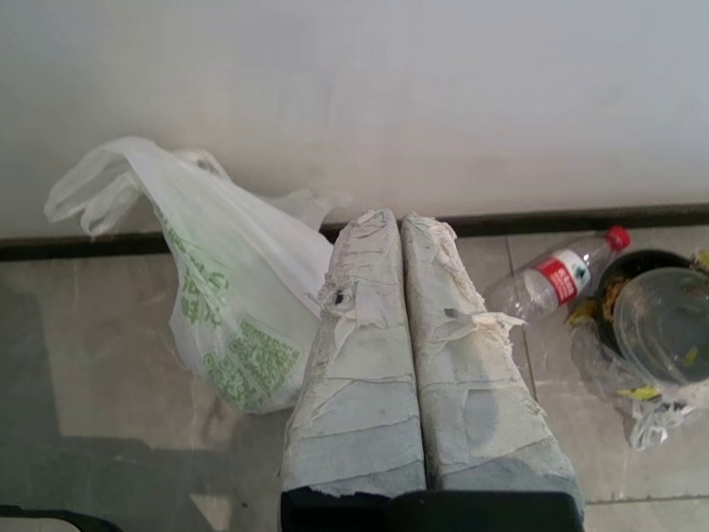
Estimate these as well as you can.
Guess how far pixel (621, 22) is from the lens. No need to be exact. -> Pixel (621, 22) has a depth from the camera of 0.47 meters.
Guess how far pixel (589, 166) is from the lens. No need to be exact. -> Pixel (589, 166) has a depth from the camera of 0.67 meters.
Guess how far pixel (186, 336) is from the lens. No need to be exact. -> Pixel (186, 336) has a depth from the camera of 0.57 meters.
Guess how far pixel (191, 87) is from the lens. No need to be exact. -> Pixel (191, 87) has a depth from the camera of 0.52 meters.
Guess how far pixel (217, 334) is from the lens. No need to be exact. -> Pixel (217, 334) has a depth from the camera of 0.55 meters.
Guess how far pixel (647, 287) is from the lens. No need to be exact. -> Pixel (647, 287) has a depth from the camera of 0.67 meters.
